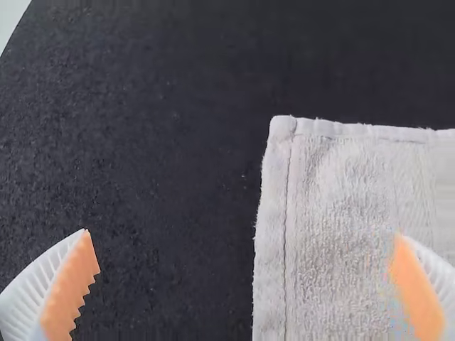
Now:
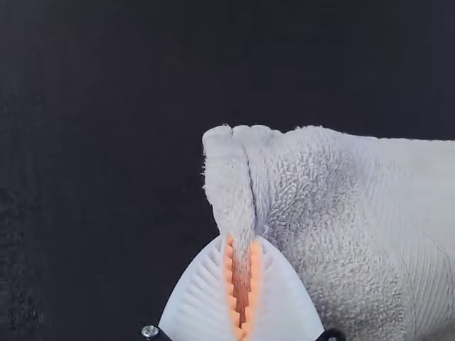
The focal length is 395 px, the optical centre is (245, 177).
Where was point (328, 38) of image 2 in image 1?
out of view
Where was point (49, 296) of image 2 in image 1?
out of view
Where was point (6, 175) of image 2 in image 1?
out of view
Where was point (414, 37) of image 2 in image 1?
out of view
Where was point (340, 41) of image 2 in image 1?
out of view
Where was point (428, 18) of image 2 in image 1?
out of view
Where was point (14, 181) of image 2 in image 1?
out of view
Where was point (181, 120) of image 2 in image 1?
out of view
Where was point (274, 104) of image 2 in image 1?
out of view
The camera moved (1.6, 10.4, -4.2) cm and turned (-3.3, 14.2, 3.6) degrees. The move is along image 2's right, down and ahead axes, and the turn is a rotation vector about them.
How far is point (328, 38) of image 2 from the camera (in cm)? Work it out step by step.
Same point in image 1: out of view, so can't triangulate
Depth: about 24.0 cm
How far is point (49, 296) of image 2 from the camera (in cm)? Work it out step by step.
Same point in image 1: out of view, so can't triangulate
Depth: about 15.1 cm
